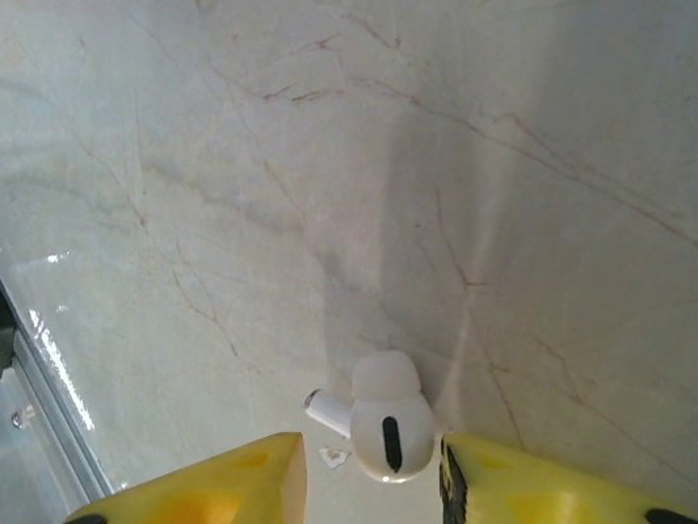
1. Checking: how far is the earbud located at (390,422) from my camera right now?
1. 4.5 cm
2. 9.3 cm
2
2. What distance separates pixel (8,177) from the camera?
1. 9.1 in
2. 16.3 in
1
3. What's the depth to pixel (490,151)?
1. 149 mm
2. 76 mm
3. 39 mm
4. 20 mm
2
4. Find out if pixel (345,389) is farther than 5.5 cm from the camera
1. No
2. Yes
2
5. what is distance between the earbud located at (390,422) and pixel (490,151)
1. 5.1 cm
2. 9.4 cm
1
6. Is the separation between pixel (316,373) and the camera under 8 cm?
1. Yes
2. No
2
